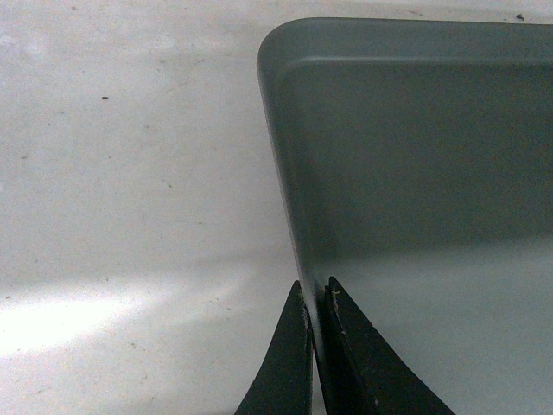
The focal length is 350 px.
Query: Estimate the true distance between the spot at (x=309, y=73) and the spot at (x=199, y=348).
(1) 0.08 meters (2) 0.35 meters (3) 0.21 meters (4) 0.13 meters
Result: 4
Query: Estimate the true distance between the spot at (x=168, y=227) and the spot at (x=196, y=221).
Result: 0.01 meters
Query: Estimate the true distance between the spot at (x=48, y=339) and the spot at (x=210, y=296).
(1) 0.08 meters (2) 0.05 meters (3) 0.03 meters (4) 0.02 meters
Result: 2
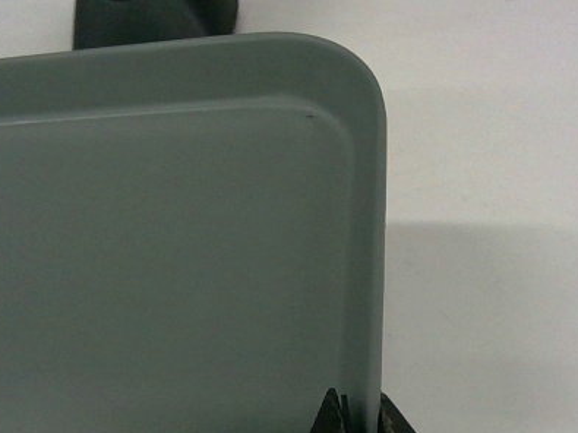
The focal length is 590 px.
Query: Estimate the true distance between the spot at (x=160, y=335) and the spot at (x=372, y=329).
(1) 0.05 meters (2) 0.03 meters
Result: 1
Query: Estimate the true distance between the spot at (x=480, y=319) and the spot at (x=499, y=164).
(1) 0.28 meters (2) 0.16 meters (3) 0.49 meters (4) 0.09 meters
Result: 4
Query: Estimate the true distance between the spot at (x=356, y=116) and the spot at (x=248, y=114).
Result: 0.03 meters
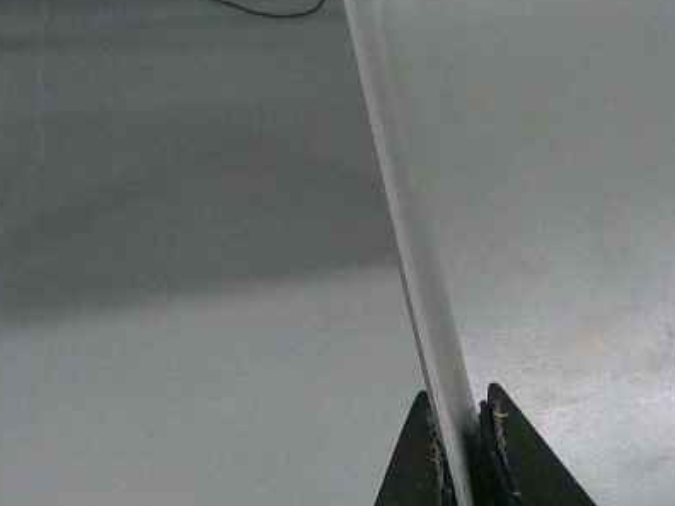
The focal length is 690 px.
Query: Estimate the true distance between the spot at (x=399, y=186) and the spot at (x=423, y=55).
(1) 0.04 meters (2) 0.11 meters (3) 0.06 meters
Result: 1
Query: Estimate the true distance between the spot at (x=582, y=263) and the spot at (x=471, y=24).
(1) 0.02 meters (2) 0.06 meters (3) 0.01 meters (4) 0.03 meters
Result: 2
Query: Estimate the true distance between the spot at (x=576, y=336) and the spot at (x=450, y=195).
(1) 0.03 meters (2) 0.02 meters
Result: 1
